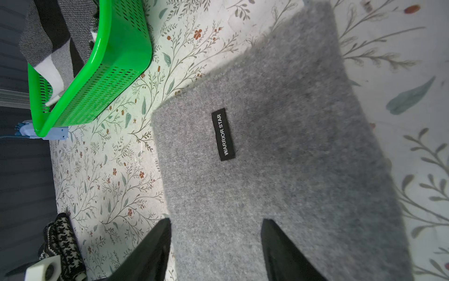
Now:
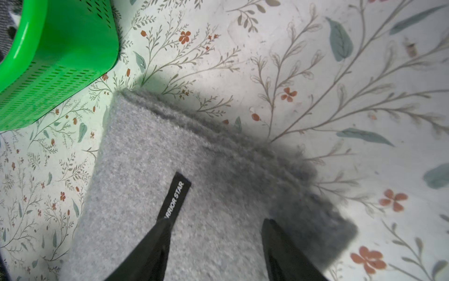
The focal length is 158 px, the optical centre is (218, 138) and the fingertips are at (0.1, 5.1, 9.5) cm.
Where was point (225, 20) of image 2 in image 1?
[226, 15]
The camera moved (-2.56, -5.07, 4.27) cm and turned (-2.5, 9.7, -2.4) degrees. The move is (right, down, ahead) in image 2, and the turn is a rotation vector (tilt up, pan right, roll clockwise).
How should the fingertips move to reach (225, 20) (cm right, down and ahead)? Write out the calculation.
In image 1: (226, 15)
Lens distortion: small
With the camera's turn undone = (226, 15) rotated by (2.5, -9.7, 2.4) degrees = (204, 3)
Disparity in x = 204 - 225 = -21 px
Pixels from centre = 204 - 218 = -14 px
Depth = (focal length * move right - pixels from centre * move ahead) / disparity = (158 * (-2.56) - (-14) * 4.27) / (-21) = (-404.48 - (-59.78)) / (-21) = -344.7 / (-21) = 16.4 cm
Right of the camera: about 0.7 cm
Down from the camera: about -11.4 cm
From the fingertips = (right, down, depth) - fingertips = (0.7, -11.4, 16.4) - (0.1, 5.1, 9.5) = (0.6, -16.5, 6.9) cm
Between the fingers? no
